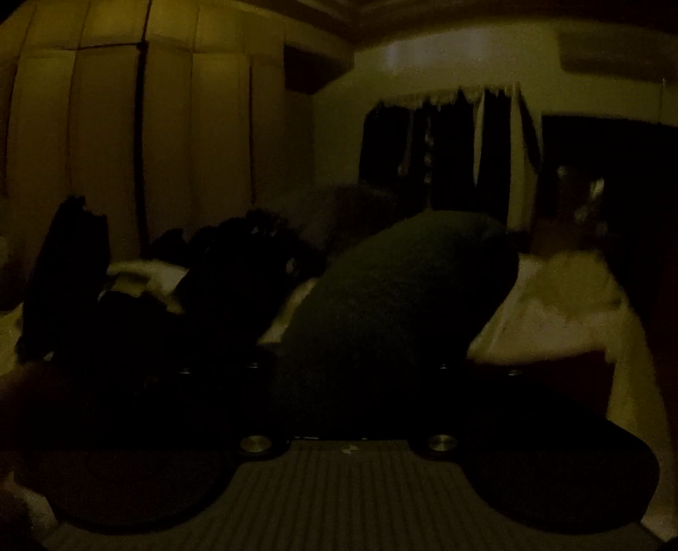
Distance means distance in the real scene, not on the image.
The spot at x=194, y=198 to the spot at x=587, y=235, how far?

About 2.17 meters.

Camera-to-spot at x=120, y=69 range?

About 1.07 meters.

How far does the spot at x=372, y=98 sit from the spot at x=575, y=231?

About 1.91 meters.

Distance of the spot at x=327, y=174 from the lens?

About 2.80 meters.

Using depth, how far is the spot at x=120, y=69 from the spot at x=327, y=174?

About 2.01 meters.

Can you see whether the spot at x=194, y=198 or the spot at x=587, y=235 is farther from the camera?

The spot at x=194, y=198.

From this vantage point, how far off is the spot at x=575, y=231?

About 1.38 meters.

Please tell me the depth of the spot at x=372, y=98 as seen from the camera.

About 2.38 meters.

